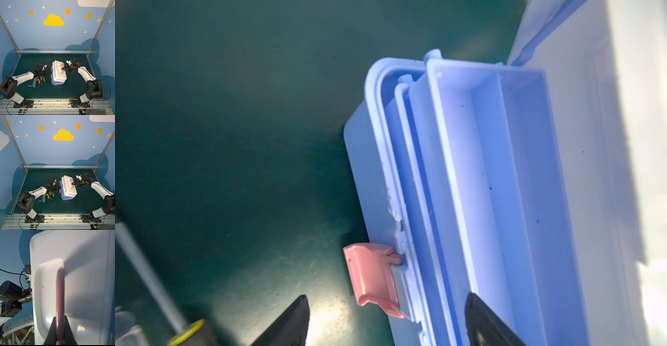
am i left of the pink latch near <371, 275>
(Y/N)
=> N
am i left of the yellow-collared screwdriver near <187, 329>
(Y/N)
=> N
